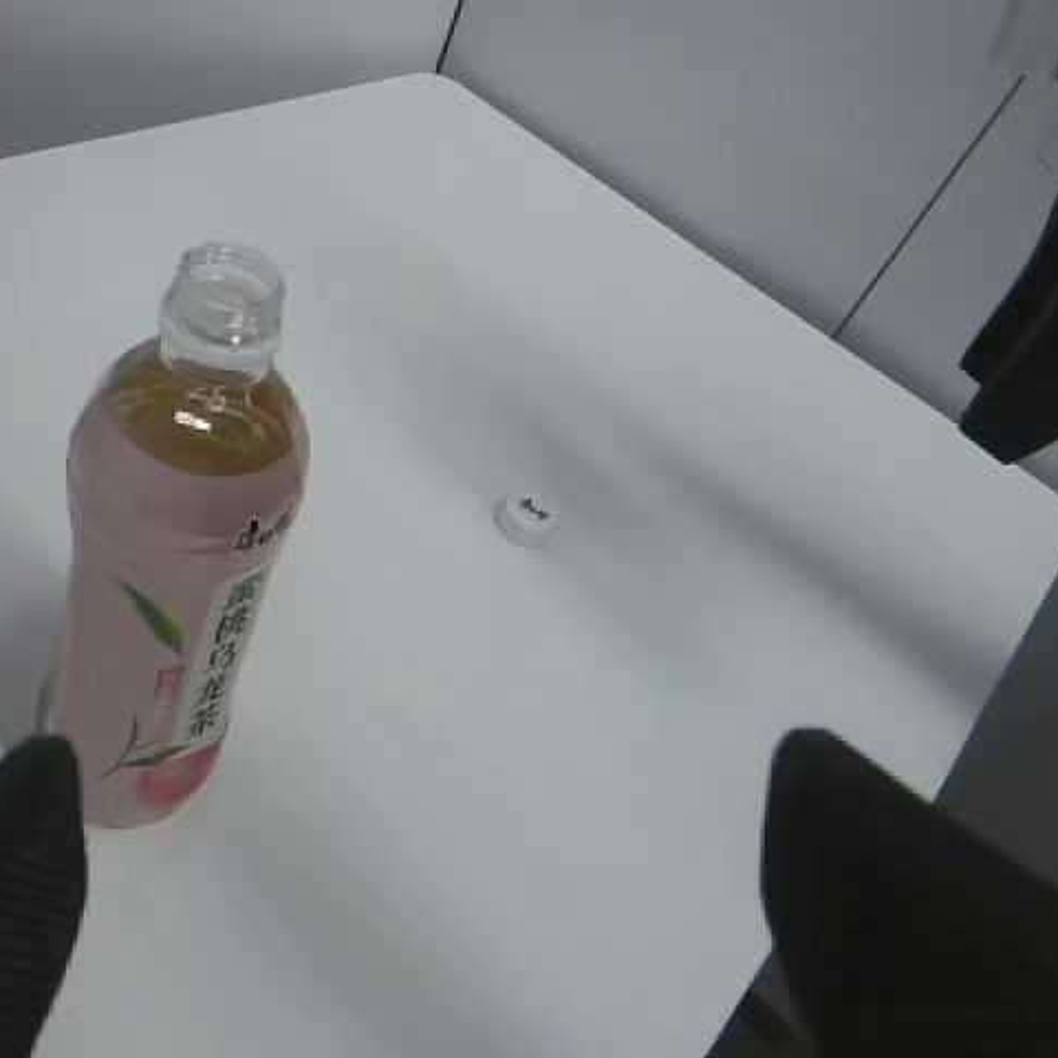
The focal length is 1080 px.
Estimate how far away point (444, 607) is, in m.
0.493
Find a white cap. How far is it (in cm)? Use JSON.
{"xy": [525, 516], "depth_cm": 54.4}
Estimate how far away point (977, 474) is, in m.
0.703
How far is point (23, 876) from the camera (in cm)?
10.2
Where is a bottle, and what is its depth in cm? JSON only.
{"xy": [188, 452], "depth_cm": 26.7}
